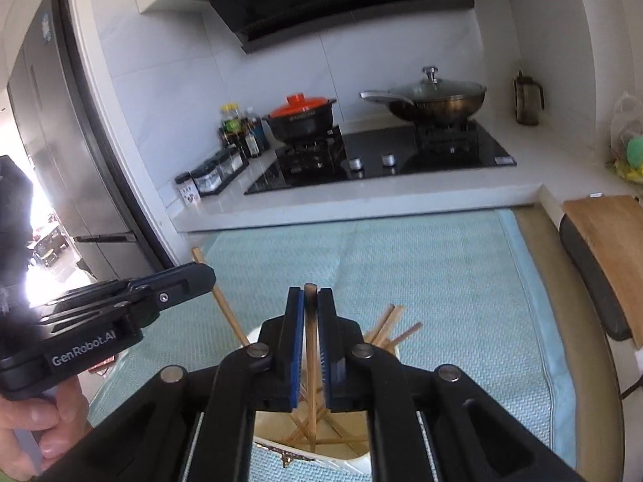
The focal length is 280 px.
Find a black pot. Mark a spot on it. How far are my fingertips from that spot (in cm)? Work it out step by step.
Where the fingertips would meet: at (310, 298), depth ≈ 12.9 cm
Black pot: at (313, 123), depth ≈ 79.0 cm
Forward = object depth - fingertip depth = 79.0 - 12.9 = 66.1 cm
Right of the fingertips ≈ 1.5 cm
Down from the fingertips ≈ -32.6 cm
Straight-line distance = √(forward² + right² + down²) = √(66.1² + 1.5² + (-32.6)²) = 73.7 cm
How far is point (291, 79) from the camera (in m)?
1.016
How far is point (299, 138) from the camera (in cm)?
82.5
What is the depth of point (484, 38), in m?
0.701
